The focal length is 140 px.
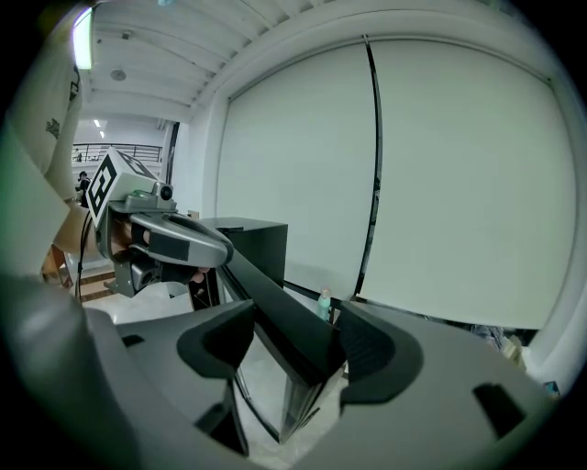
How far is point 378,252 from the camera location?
0.725 meters

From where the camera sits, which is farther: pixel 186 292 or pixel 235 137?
pixel 186 292

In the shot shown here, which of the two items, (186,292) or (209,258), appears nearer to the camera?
(209,258)

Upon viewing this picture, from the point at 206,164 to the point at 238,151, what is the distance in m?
0.491

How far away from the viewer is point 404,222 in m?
0.629

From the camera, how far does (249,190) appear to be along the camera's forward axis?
1285 mm

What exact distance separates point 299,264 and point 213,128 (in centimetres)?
195.6

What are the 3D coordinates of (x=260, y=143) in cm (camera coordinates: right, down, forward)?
(-33.9, -84.5, 112.1)

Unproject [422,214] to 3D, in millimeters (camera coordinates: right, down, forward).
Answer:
(643, -110, 572)

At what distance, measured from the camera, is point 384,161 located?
0.639 metres

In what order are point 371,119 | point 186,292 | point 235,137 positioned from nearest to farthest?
point 371,119
point 235,137
point 186,292

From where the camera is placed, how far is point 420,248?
1.947 feet

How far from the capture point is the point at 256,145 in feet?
3.791

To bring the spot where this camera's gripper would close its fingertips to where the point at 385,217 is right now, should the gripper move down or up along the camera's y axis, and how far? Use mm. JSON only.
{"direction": "up", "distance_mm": 154}

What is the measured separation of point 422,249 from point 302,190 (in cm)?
83.6

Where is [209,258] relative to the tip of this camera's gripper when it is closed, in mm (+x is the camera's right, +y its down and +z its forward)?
(-77, -31, 13)

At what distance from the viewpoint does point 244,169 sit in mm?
1286

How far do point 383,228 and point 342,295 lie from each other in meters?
0.554

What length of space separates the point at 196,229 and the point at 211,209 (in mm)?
1805

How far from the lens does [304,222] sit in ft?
3.315

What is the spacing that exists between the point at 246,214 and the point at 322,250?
0.857m

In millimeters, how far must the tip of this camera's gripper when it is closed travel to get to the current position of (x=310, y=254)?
931

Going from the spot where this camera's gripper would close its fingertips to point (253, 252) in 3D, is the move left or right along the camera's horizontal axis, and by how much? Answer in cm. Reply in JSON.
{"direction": "left", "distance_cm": 14.9}

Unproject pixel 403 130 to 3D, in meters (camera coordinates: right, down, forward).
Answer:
(0.581, -0.579, 0.547)

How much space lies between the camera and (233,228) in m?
0.397

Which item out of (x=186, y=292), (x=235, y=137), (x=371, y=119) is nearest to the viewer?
(x=371, y=119)

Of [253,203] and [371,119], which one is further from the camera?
[253,203]
